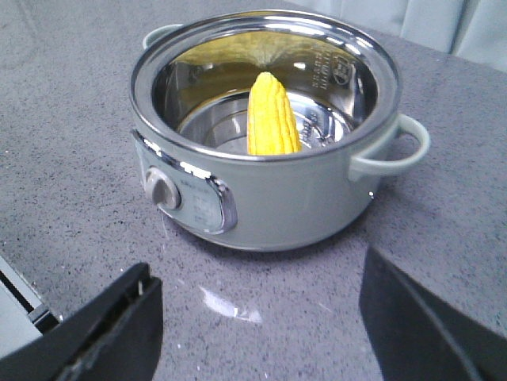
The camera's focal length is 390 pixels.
Query: If you want to line up with the knob, is it a left or a right move?
1: left
2: right
Result: 1: left
Query: How far forward, along the gripper's axis, is the pot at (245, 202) from the tips of the jaws?
1: 0.086 metres
2: 0.020 metres
3: 0.042 metres
4: 0.178 metres
Result: 4: 0.178 metres
Query: Please estimate how far the knob lies ahead of the gripper tips along its pointing axis.
1: 0.049 metres
2: 0.099 metres
3: 0.201 metres
4: 0.024 metres
Result: 3: 0.201 metres
Query: How far do I need to slide sideways to line up with the pot?
Result: left by 0.008 metres
